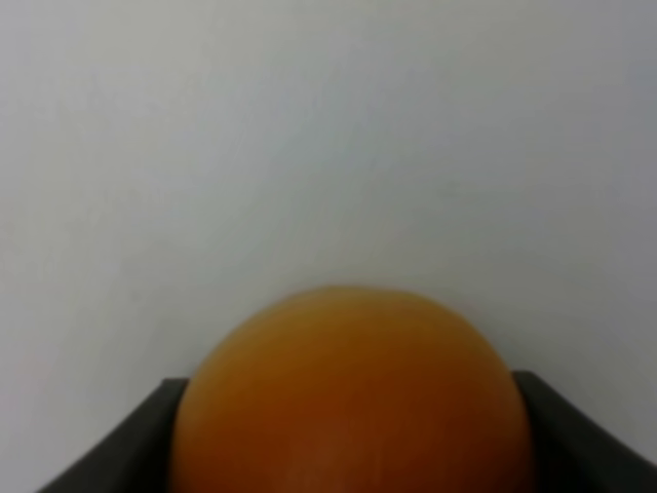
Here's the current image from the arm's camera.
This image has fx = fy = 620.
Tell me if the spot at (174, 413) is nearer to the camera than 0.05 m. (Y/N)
N
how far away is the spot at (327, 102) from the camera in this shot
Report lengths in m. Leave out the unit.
0.123
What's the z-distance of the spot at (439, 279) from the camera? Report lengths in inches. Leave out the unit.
5.1
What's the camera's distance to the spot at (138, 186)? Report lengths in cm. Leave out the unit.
12.4
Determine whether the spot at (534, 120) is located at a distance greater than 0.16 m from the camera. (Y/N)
N
